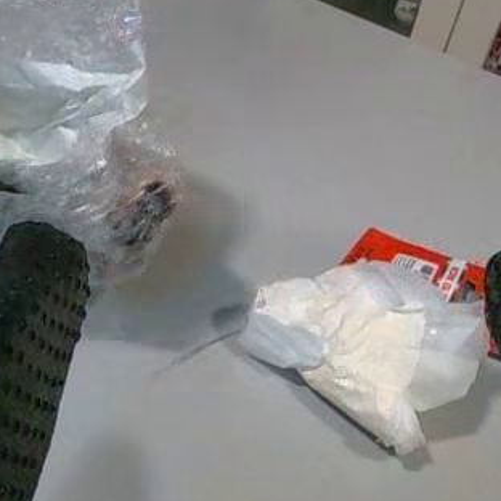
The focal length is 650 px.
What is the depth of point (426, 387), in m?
0.194
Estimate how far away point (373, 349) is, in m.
0.199
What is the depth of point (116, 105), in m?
0.211
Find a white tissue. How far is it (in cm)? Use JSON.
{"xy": [366, 331], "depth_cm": 20.2}
